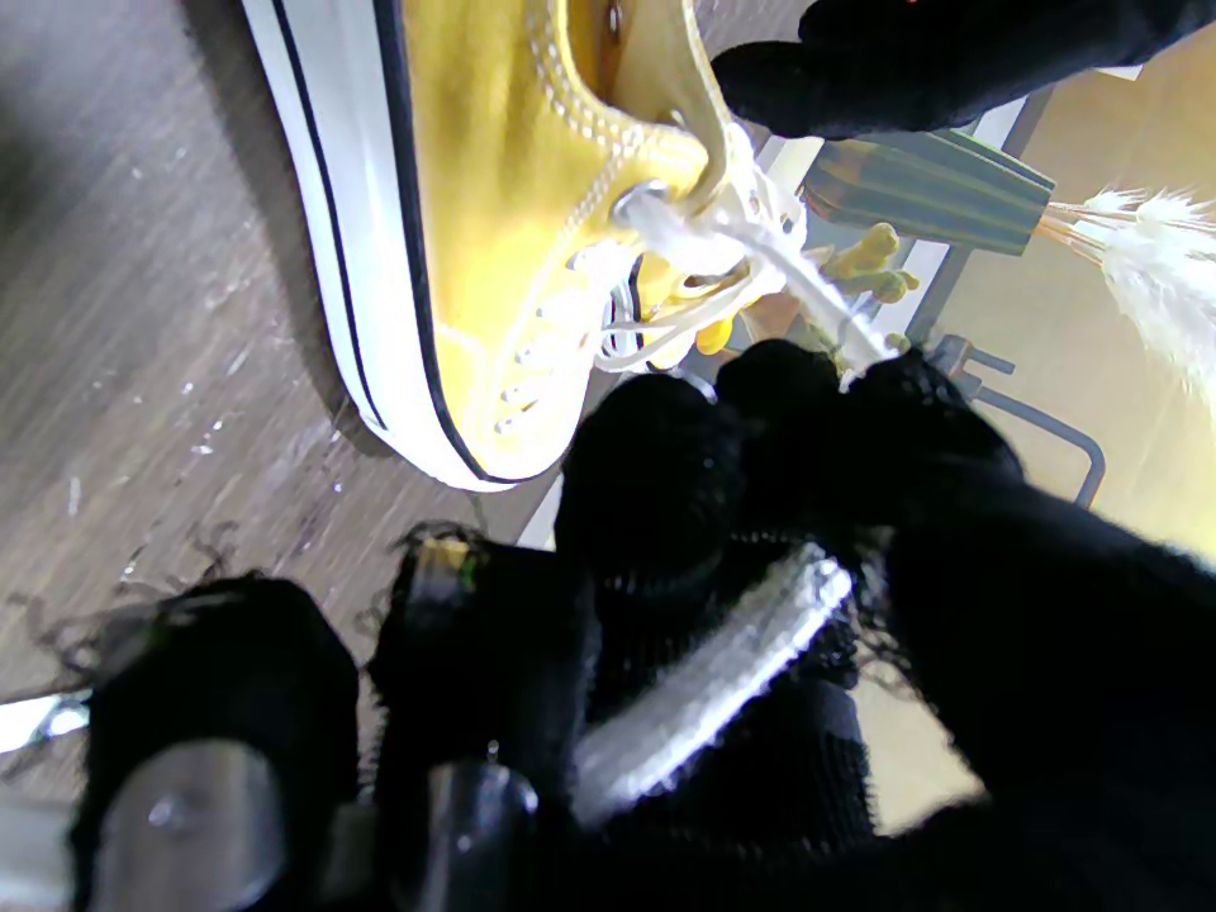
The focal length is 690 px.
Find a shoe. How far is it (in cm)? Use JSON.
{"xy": [521, 147], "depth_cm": 11.9}
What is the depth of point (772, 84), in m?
0.166
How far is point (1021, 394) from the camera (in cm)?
52.3
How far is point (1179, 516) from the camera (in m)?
0.485
